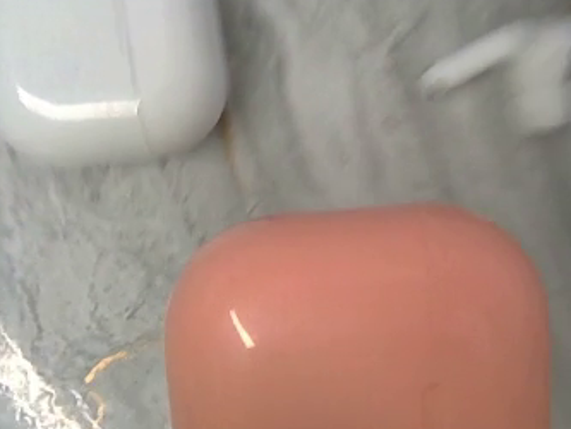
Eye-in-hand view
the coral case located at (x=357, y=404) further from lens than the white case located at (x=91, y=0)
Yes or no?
No

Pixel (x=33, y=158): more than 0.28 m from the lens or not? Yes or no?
No

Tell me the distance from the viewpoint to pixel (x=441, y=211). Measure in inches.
Somewhere near 3.1 in.

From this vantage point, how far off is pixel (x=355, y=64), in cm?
Somewhere near 14.2 cm.

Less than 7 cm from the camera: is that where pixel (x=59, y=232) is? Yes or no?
No

